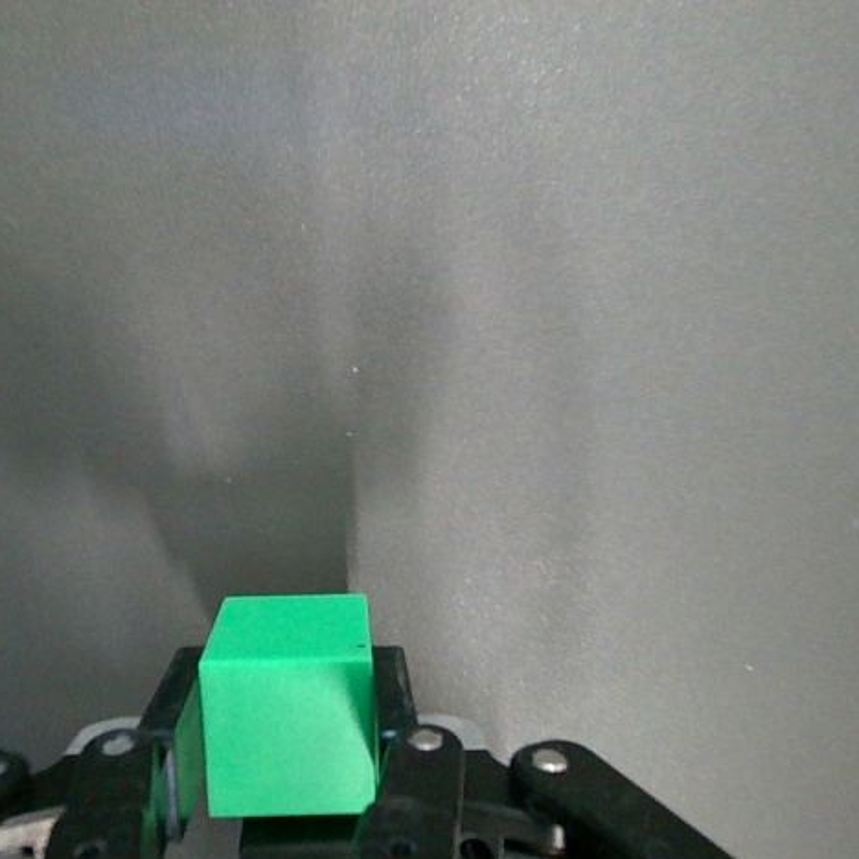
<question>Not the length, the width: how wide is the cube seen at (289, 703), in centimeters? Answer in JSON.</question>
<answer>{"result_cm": 3.3}</answer>
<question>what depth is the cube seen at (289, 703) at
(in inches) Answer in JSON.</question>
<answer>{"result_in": 5.3}</answer>
